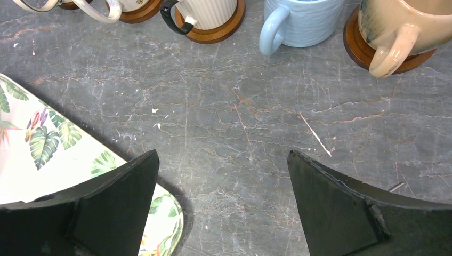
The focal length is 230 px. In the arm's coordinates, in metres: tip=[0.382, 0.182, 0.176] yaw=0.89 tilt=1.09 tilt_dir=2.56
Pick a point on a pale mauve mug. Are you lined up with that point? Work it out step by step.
Pale mauve mug: pixel (405, 26)
Spot straight below the gripper: (245, 164)
Gap right in the image ≈ 0.162 m
Gap up in the image ≈ 0.125 m
Image right, in the arm's axes = (cos(yaw), sin(yaw)) = (cos(0.89), sin(0.89)) = (0.629, 0.777)
Image up, in the arm's axes = (-sin(yaw), cos(yaw)) = (-0.777, 0.629)
Move = gap right × image right + gap up × image up = 0.162 × (0.629, 0.777) + 0.125 × (-0.777, 0.629) = (0.005, 0.204) m
Goal = tip + move = (0.382, 0.182) + (0.005, 0.204) = (0.387, 0.386) m
Distance to move = √(0.005² + 0.204²) = 0.204 m
Lined up (within 0.02 m)? 0.204 ≥ 0.02, so no
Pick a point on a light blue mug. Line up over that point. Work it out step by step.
Light blue mug: pixel (300, 24)
Spot straight below the gripper: (245, 164)
Gap right in the image ≈ 0.072 m
Gap up in the image ≈ 0.159 m
Image right, in the arm's axes = (cos(yaw), sin(yaw)) = (cos(0.89), sin(0.89)) = (0.629, 0.777)
Image up, in the arm's axes = (-sin(yaw), cos(yaw)) = (-0.777, 0.629)
Move = gap right × image right + gap up × image up = 0.072 × (0.629, 0.777) + 0.159 × (-0.777, 0.629) = (-0.078, 0.156) m
Goal = tip + move = (0.382, 0.182) + (-0.078, 0.156) = (0.304, 0.338) m
Distance to move = √((-0.078)² + 0.156²) = 0.174 m
Lined up before the move (within 0.02 m)? 0.174 ≥ 0.02, so no
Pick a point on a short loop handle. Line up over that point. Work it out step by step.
Short loop handle: pixel (270, 38)
Spot straight below the gripper: (245, 164)
Gap right in the image ≈ 0.037 m
Gap up in the image ≈ 0.138 m
Image right, in the arm's axes = (cos(yaw), sin(yaw)) = (cos(0.89), sin(0.89)) = (0.629, 0.777)
Image up, in the arm's axes = (-sin(yaw), cos(yaw)) = (-0.777, 0.629)
Move = gap right × image right + gap up × image up = 0.037 × (0.629, 0.777) + 0.138 × (-0.777, 0.629) = (-0.084, 0.116) m
Goal = tip + move = (0.382, 0.182) + (-0.084, 0.116) = (0.298, 0.298) m
Distance to move = √((-0.084)² + 0.116²) = 0.143 m
Lined up before the move (within 0.02 m)? 0.143 ≥ 0.02, so no
